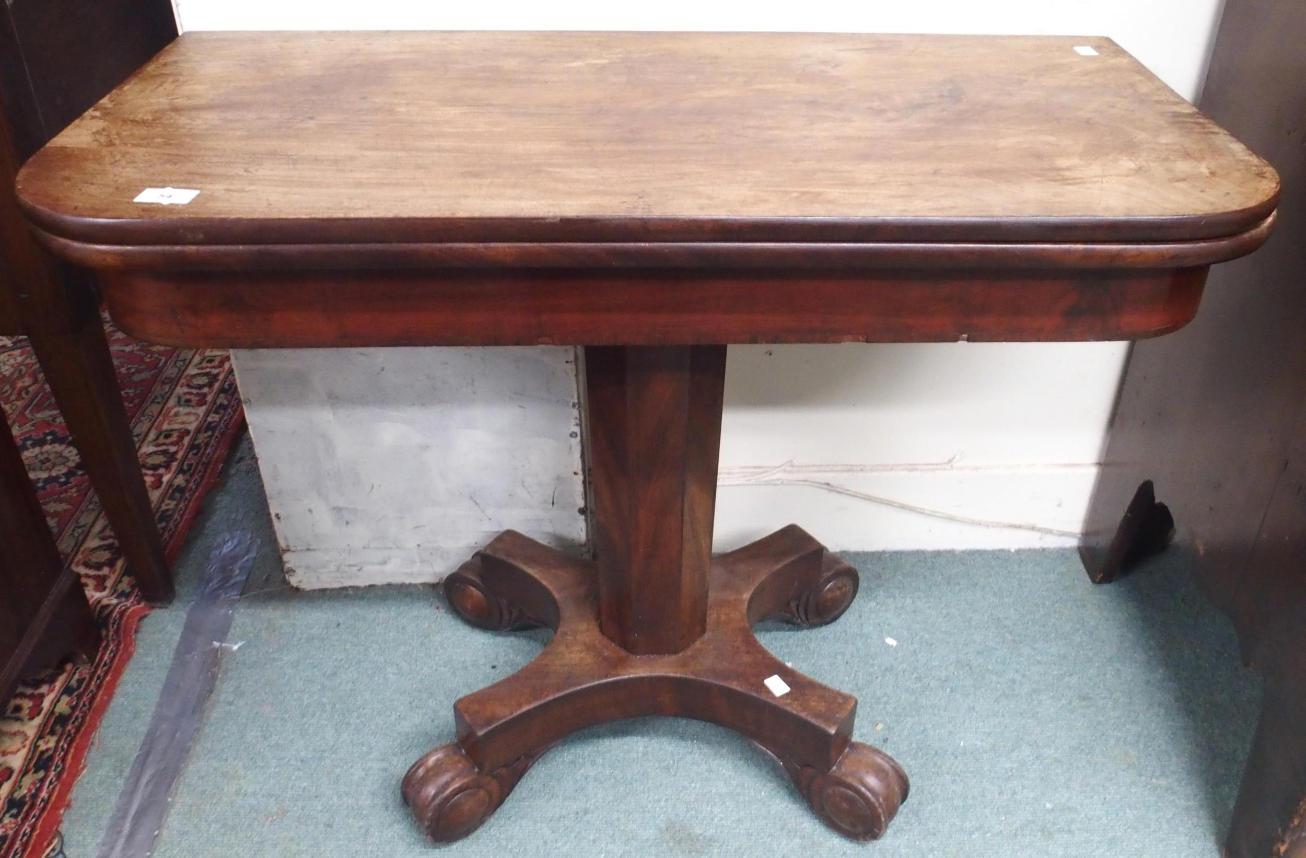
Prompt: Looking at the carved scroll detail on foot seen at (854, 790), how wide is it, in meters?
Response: 0.09 m

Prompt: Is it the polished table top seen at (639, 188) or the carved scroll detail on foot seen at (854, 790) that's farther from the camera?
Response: the carved scroll detail on foot

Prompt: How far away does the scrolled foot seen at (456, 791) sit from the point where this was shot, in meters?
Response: 1.39 m

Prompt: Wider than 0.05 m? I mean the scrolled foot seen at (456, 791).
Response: yes

